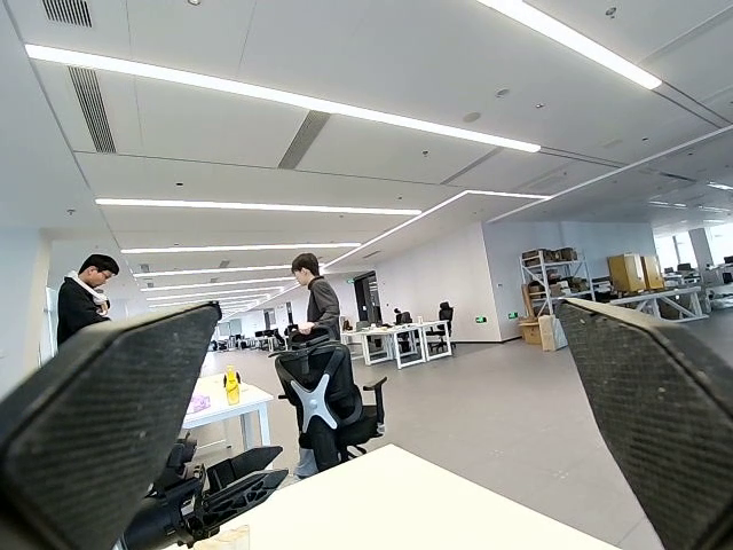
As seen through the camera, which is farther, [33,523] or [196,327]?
[196,327]

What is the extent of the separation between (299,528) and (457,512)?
29.0 cm

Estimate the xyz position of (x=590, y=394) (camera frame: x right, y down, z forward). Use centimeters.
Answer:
(5.1, 2.6, 8.6)

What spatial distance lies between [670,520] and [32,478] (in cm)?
10.6

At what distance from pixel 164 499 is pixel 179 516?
0.021 metres

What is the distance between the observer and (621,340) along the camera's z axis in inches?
2.82

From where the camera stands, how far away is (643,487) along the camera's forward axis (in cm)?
7.0

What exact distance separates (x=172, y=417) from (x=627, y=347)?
9.8 cm

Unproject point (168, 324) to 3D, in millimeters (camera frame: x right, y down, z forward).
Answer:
(-45, 7, 75)

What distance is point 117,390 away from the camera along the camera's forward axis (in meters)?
0.062

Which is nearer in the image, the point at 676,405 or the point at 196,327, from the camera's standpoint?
the point at 676,405

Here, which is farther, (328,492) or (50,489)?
(328,492)

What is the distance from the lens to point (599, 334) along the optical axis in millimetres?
78

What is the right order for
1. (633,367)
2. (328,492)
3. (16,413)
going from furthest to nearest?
(328,492) → (633,367) → (16,413)

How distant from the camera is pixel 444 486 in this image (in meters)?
0.708

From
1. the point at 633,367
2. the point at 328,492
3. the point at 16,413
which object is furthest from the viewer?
the point at 328,492

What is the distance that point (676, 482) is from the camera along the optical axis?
6.2cm

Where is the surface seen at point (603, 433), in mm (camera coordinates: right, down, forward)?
(52, 34, 82)

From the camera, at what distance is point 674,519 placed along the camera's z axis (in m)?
0.063

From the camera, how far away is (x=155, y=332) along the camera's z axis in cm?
7.0

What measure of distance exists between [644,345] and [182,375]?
0.320 ft

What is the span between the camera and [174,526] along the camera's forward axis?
1.039 feet

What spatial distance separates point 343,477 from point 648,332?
87.5 cm
